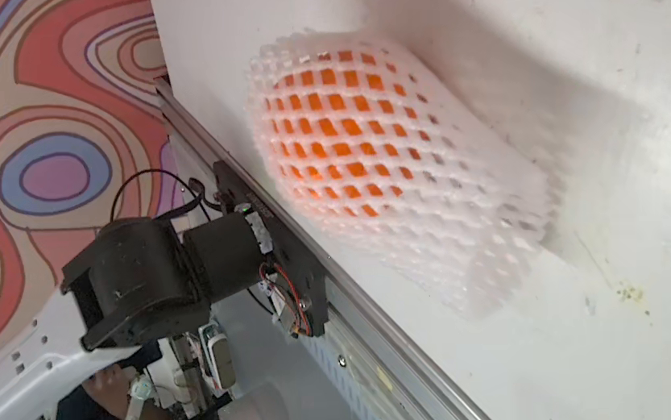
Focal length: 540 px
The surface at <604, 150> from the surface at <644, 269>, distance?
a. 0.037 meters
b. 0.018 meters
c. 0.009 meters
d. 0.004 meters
a
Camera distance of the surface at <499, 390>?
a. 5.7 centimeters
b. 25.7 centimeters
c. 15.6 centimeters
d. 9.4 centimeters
b
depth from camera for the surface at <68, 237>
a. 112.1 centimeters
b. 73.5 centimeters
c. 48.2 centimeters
b
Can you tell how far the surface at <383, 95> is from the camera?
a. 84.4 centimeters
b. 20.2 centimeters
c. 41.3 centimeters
b
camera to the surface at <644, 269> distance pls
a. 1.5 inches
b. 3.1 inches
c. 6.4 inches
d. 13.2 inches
c
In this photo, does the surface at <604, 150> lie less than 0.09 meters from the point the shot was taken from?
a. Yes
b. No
b
